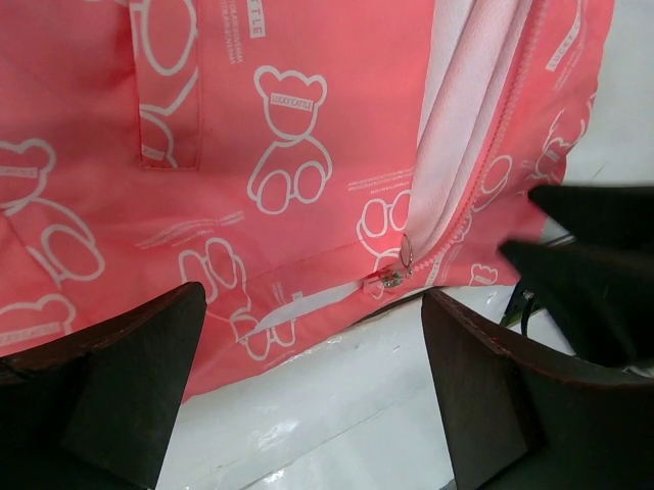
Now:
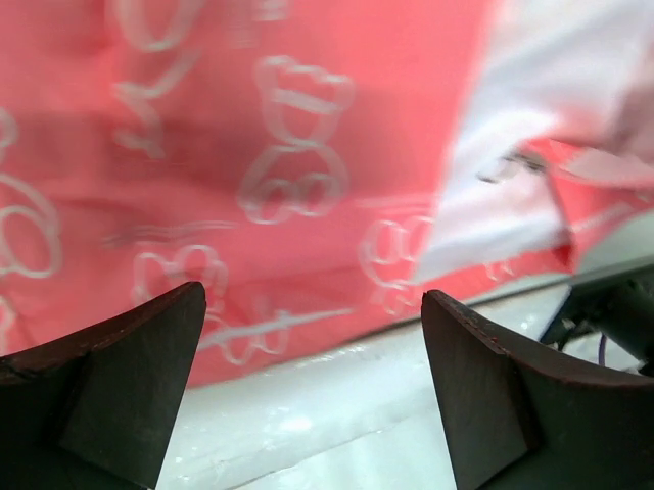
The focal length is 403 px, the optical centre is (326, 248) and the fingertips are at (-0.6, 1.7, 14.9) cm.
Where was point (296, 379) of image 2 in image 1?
[282, 376]
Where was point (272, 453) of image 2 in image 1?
[267, 453]
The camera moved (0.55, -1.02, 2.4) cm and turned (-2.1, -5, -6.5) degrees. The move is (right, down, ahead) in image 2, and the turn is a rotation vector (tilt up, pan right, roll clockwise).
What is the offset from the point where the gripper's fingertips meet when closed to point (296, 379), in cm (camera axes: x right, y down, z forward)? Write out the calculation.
Same point in image 1: (282, 376)
Lens distortion: small
Corrected for the turn = (282, 376) rotated by (2.1, 5, 6.5) degrees = (304, 355)
Disparity in y = 355 - 379 = -24 px
Pixels from centre = 355 - 248 = 107 px
Depth = (focal length × move down - pixels from centre × move ahead) / disparity = (403 × (-1.02) - 107 × 2.4) / (-24) = (-411.06 - 256.8) / (-24) = -667.86 / (-24) = 27.8 cm
Right of the camera = (x - centre x) × depth / focal length = (296 - 326) × 27.8 / 403 = -2.1 cm
Down from the camera = (y - centre y) × depth / focal length = (379 - 248) × 27.8 / 403 = 9.0 cm
From the fingertips = (right, down, depth) - fingertips = (-2.1, 9.0, 27.8) - (-0.6, 1.7, 14.9) = (-1.5, 7.3, 12.9) cm
Between the fingers? no
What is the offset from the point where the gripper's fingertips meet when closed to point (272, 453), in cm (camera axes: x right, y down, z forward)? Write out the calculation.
Same point in image 1: (267, 453)
Lens distortion: small
Corrected for the turn = (267, 453) rotated by (2.1, 5, 6.5) degrees = (282, 427)
Disparity in y = 427 - 453 = -26 px
Pixels from centre = 427 - 248 = 179 px
Depth = (focal length × move down - pixels from centre × move ahead) / disparity = (403 × (-1.02) - 179 × 2.4) / (-26) = (-411.06 - 429.6) / (-26) = -840.66 / (-26) = 32.3 cm
Right of the camera ≈ -4.4 cm
Down from the camera ≈ 16.6 cm
From the fingertips = (right, down, depth) - fingertips = (-4.4, 16.6, 32.3) - (-0.6, 1.7, 14.9) = (-3.8, 14.9, 17.4) cm
Between the fingers? no
